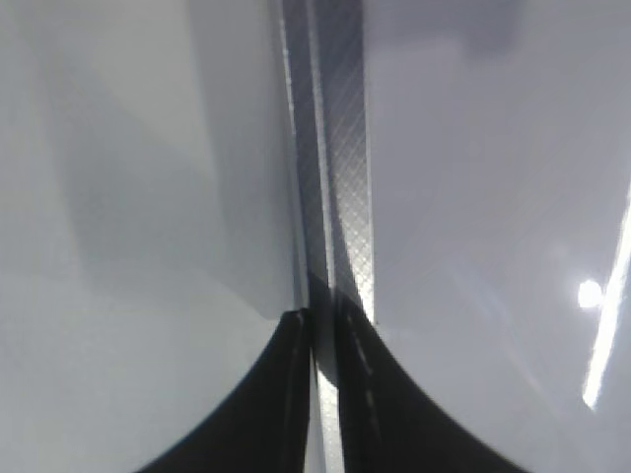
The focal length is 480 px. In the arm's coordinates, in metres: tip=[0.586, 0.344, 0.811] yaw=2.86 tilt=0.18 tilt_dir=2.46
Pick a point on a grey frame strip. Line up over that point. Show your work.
Grey frame strip: pixel (341, 177)
Spot straight below the gripper: (321, 337)
Offset right in the image ≈ 0.003 m
Offset up in the image ≈ 0.044 m
Image right, in the arm's axes = (cos(yaw), sin(yaw)) = (cos(2.86), sin(2.86)) = (-0.961, 0.278)
Image up, in the arm's axes = (-sin(yaw), cos(yaw)) = (-0.278, -0.961)
Move = offset right × image right + offset up × image up = 0.003 × (-0.961, 0.278) + 0.044 × (-0.278, -0.961) = (-0.015, -0.041) m
New position = tip + move = (0.586, 0.344) + (-0.015, -0.041) = (0.571, 0.303) m
Distance to move = √((-0.015)² + (-0.041)²) = 0.044 m
Lined up already (within 0.02 m)? 0.044 ≥ 0.02, so no
